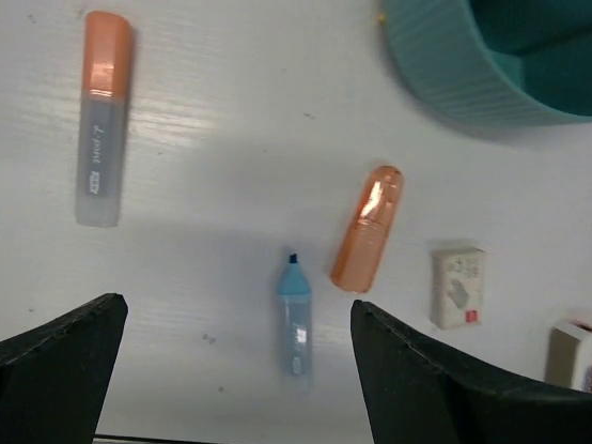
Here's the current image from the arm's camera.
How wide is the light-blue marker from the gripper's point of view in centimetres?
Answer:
2.1
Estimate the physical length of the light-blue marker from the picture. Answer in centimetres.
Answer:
8.7
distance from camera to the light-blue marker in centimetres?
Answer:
28.2
